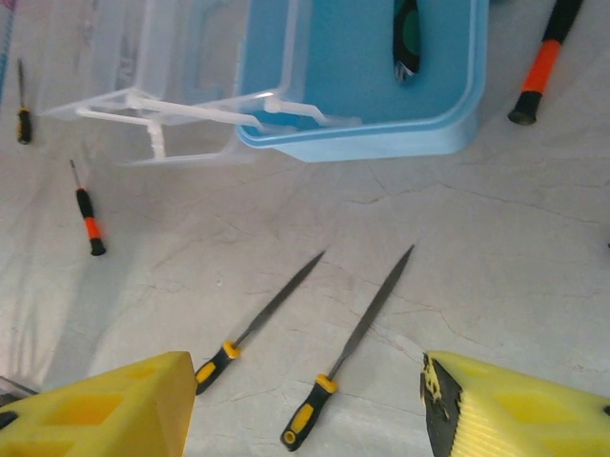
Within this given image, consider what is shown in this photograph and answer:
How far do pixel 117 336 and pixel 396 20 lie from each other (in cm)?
40.0

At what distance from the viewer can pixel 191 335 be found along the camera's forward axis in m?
0.350

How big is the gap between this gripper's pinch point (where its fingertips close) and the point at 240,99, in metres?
0.176

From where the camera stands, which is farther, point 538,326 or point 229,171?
point 229,171

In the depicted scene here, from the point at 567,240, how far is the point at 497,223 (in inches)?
1.50

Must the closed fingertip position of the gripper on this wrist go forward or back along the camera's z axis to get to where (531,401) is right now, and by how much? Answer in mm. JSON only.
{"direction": "back", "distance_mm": 24}

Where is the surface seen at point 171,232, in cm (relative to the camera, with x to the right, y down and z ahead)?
(-13.1, 0.3, 38.0)

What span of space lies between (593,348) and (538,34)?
19.1 centimetres

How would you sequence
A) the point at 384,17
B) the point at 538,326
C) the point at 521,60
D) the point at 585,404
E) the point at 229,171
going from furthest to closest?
1. the point at 229,171
2. the point at 384,17
3. the point at 521,60
4. the point at 538,326
5. the point at 585,404

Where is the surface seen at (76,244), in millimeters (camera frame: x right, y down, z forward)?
(-278, 18, 461)

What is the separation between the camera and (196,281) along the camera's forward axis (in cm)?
35.5

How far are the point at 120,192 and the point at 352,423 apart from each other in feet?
1.132

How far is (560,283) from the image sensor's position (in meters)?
0.214

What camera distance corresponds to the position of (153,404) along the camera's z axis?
0.230ft

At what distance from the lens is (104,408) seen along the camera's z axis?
0.229 ft

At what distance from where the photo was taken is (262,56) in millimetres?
260

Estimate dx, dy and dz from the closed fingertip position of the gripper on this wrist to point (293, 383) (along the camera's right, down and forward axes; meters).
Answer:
(-0.007, 0.085, 0.199)

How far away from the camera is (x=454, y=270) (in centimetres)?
24.3

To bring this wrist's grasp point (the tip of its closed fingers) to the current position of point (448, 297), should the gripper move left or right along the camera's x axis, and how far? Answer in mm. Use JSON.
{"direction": "right", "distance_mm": 95}

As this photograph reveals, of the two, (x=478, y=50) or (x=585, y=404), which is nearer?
(x=585, y=404)

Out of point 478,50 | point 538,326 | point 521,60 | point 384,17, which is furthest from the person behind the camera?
point 384,17

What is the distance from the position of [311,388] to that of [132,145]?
33.1cm

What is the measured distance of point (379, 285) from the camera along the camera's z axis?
0.874 feet

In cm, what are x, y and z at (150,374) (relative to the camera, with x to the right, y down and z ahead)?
(-3.1, 3.0, 7.7)

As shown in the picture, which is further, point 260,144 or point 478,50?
point 260,144

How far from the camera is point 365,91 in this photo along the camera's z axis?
288mm

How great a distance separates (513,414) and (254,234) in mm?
272
